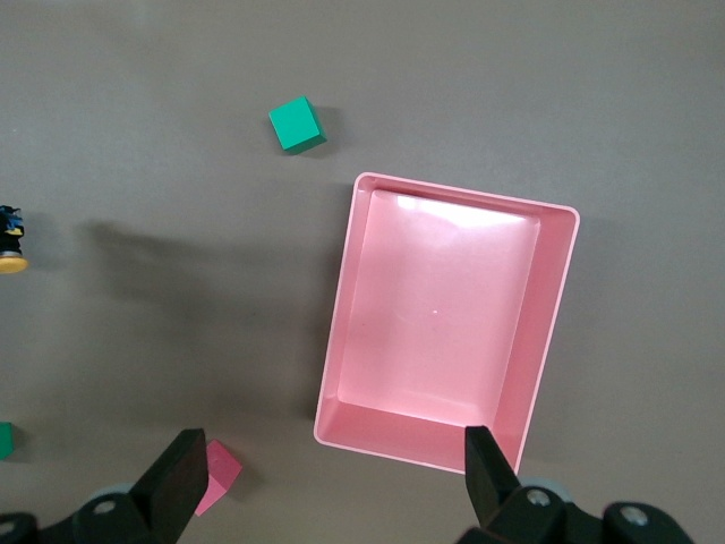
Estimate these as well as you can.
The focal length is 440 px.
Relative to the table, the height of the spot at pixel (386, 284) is 0.0 cm.
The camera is 57.8 cm above the table.
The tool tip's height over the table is 42.6 cm.
